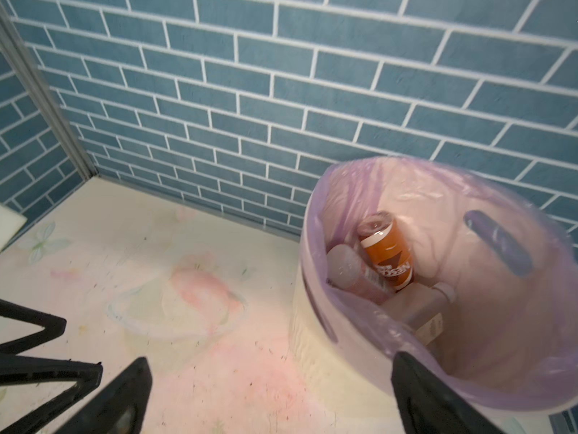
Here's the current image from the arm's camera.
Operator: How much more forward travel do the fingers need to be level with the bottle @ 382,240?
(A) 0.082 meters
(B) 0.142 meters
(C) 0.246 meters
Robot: (C) 0.246 meters
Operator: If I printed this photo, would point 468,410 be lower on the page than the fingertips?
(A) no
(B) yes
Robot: (B) yes
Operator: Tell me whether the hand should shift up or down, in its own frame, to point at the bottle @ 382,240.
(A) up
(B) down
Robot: (B) down
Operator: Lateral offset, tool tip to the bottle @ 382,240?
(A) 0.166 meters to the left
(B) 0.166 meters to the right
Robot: (B) 0.166 meters to the right
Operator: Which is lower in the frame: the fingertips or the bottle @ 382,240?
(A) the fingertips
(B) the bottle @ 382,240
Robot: (A) the fingertips
